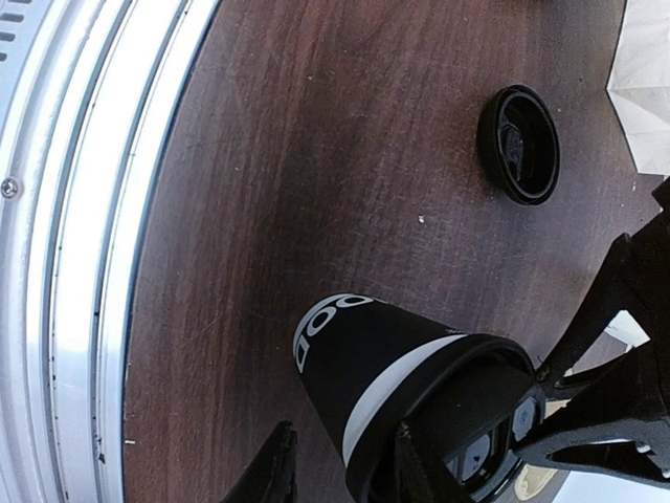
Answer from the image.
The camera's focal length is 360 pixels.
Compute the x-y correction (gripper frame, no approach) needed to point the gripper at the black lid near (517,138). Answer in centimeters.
right by 13.4 / up by 6.8
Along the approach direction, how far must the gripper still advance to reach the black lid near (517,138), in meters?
0.193
